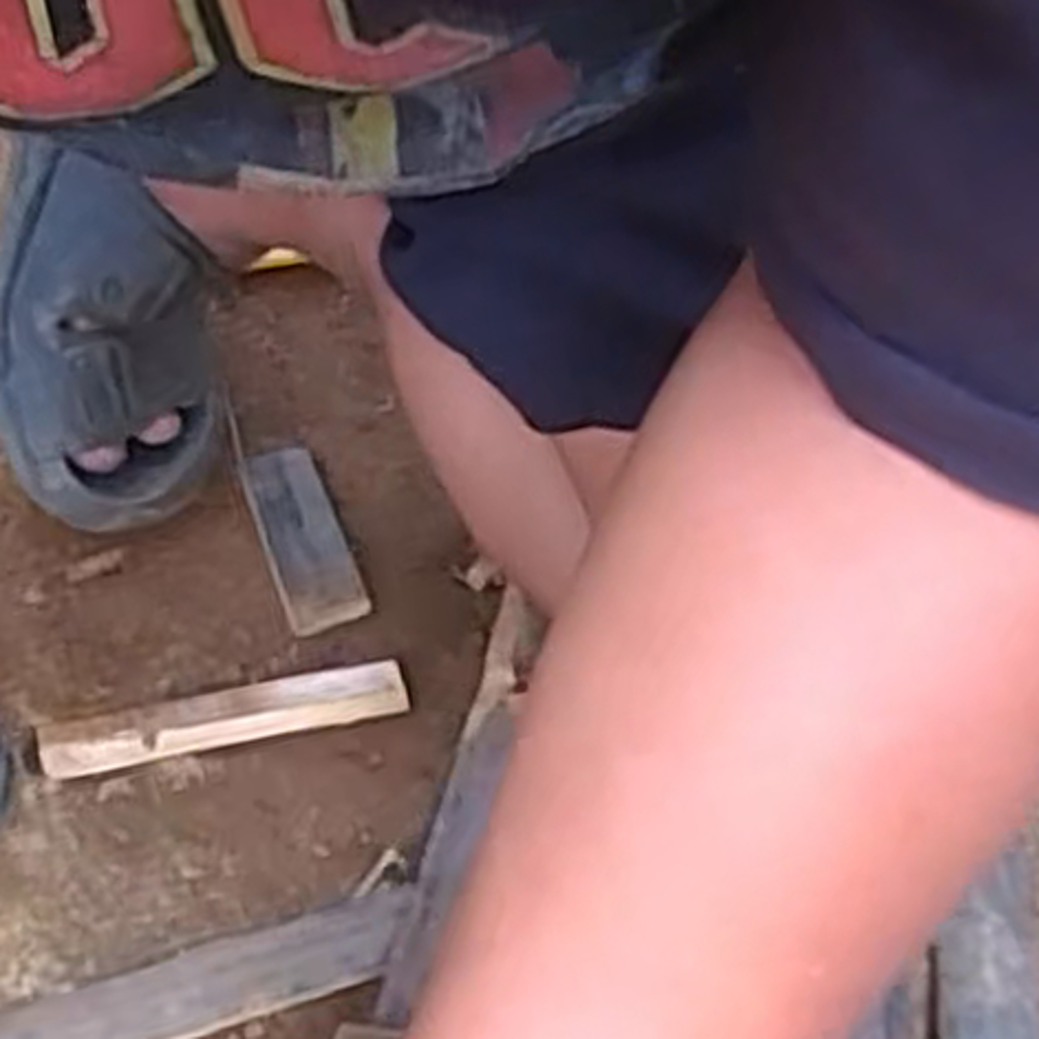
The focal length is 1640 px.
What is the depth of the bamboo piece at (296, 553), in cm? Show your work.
Edges: (268, 449), (334, 629)
Physical size ≈ 8.2 cm
Size in the image = √((334 - 268)² + (629 - 449)²) = 192 px
Depth = focal length × physical size / size in the image = 1640 × 8.2 / 192 = 70.0 cm
